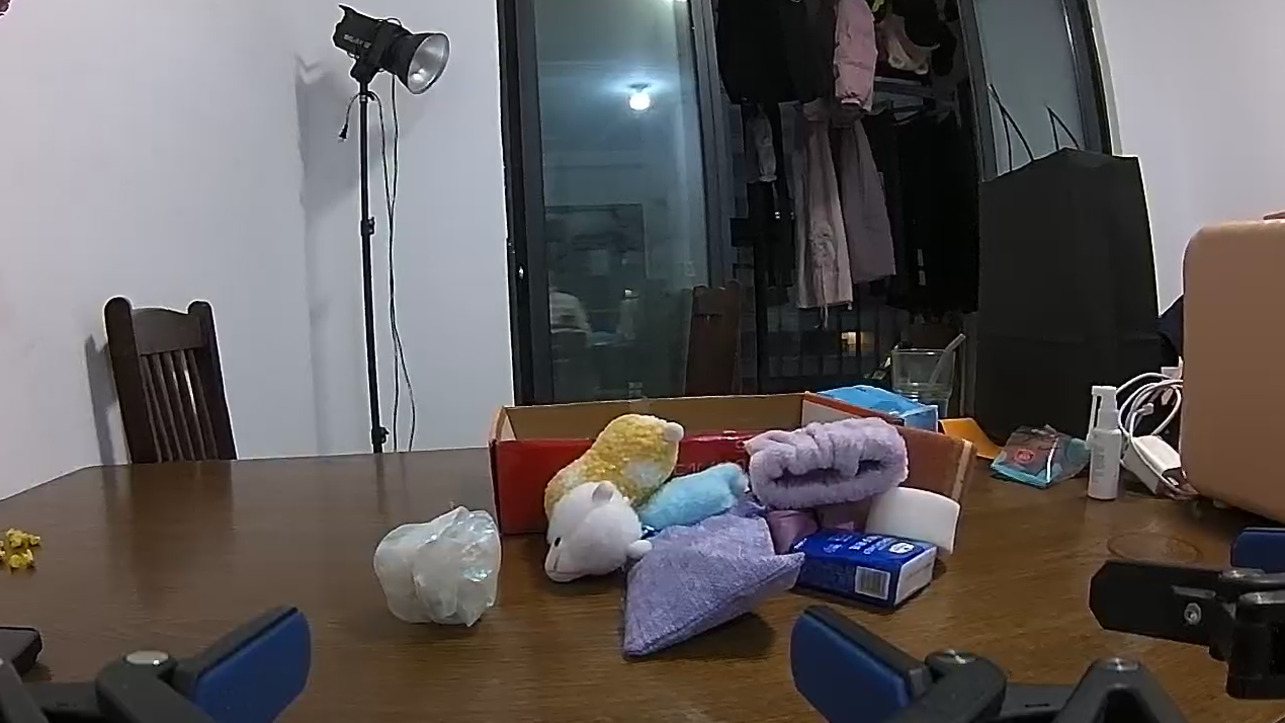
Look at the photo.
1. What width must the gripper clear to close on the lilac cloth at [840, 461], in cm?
approximately 5.0 cm
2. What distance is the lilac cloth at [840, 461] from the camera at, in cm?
approximately 42.8 cm
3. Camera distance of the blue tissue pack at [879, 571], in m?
approximately 0.375 m
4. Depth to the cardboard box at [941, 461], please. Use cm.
approximately 47.0 cm
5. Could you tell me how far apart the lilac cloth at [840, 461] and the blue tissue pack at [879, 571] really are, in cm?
approximately 7.8 cm
